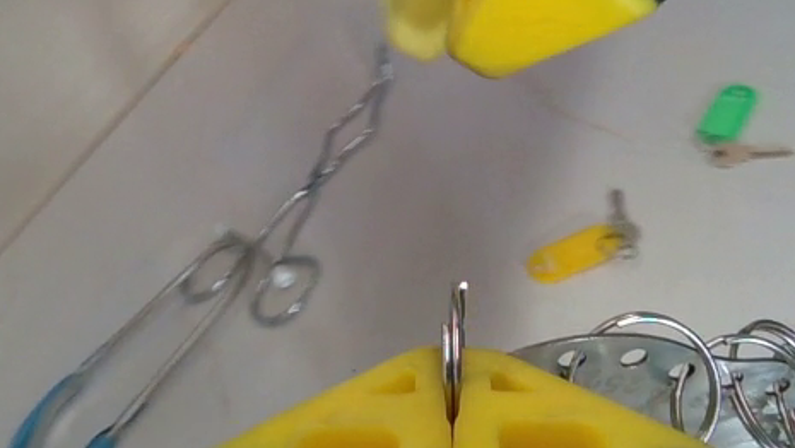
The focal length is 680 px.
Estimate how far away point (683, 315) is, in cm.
29.4
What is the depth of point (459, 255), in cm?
36.6
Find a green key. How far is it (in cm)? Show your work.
Location: (727, 115)
Endpoints: (710, 105), (745, 126)
Apparent size = sqrt((745 - 710)^2 + (126 - 105)^2) = 41 px
Actual size ≈ 2.2 cm
Distance = focal length * actual size / apparent size = 680 * 2.2 / 41 = 36.5 cm
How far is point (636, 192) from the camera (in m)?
0.35
